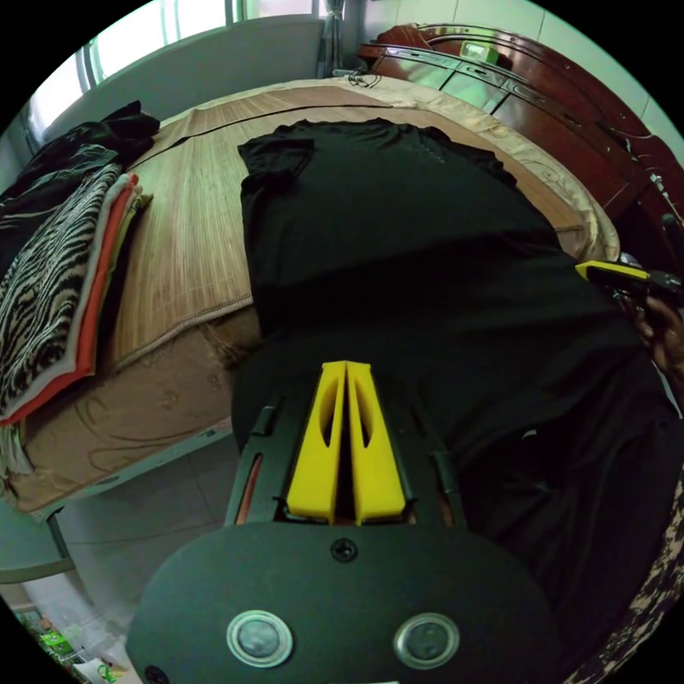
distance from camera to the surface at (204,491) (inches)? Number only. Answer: 26
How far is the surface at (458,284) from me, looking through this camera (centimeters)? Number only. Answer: 29
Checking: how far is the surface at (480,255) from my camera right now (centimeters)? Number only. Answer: 30
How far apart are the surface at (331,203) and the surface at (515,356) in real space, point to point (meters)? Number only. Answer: 0.32
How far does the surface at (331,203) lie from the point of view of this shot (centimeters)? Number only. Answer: 31
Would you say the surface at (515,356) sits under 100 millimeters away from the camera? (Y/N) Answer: N.
